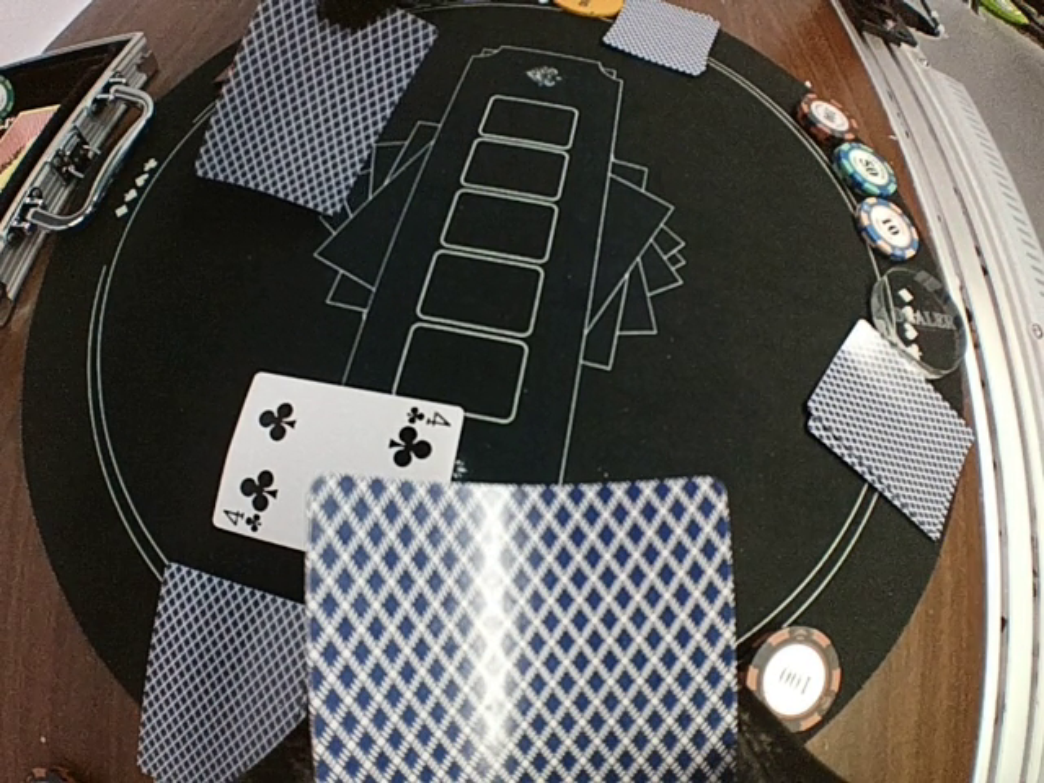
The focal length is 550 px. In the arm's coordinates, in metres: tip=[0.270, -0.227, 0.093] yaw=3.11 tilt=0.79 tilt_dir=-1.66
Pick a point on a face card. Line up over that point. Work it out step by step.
Face card: pixel (302, 431)
Going straight down, the gripper lands at: (542, 692)
Gap right in the image ≈ -0.084 m
Gap up in the image ≈ 0.075 m
Image right, in the arm's axes = (cos(yaw), sin(yaw)) = (cos(3.11), sin(3.11)) = (-1.000, 0.032)
Image up, in the arm's axes = (-sin(yaw), cos(yaw)) = (-0.032, -1.000)
Move = gap right × image right + gap up × image up = -0.084 × (-1.000, 0.032) + 0.075 × (-0.032, -1.000) = (0.082, -0.078) m
Target = tip + move = (0.270, -0.227) + (0.082, -0.078) = (0.352, -0.305) m
Distance to move = √(0.082² + (-0.078)²) = 0.113 m
Already lined up (within 0.02 m)? 0.113 ≥ 0.02, so no
